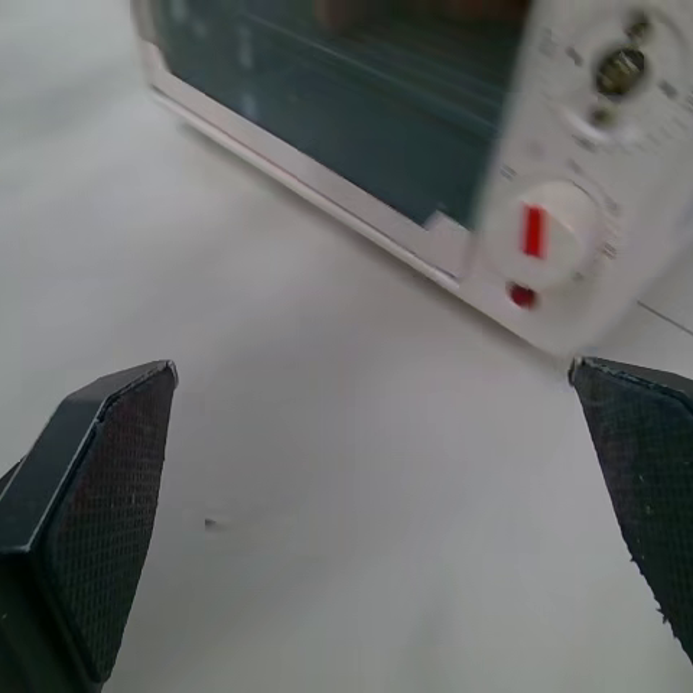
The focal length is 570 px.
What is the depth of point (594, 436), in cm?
9.7
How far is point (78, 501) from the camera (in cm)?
6.4
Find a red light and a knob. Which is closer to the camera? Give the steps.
Red light: at (521, 296), depth ≈ 23.3 cm
Knob: at (532, 233), depth ≈ 20.2 cm
Compare the depths: 20.2 < 23.3
Closer: knob
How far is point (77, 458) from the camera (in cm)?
6.7
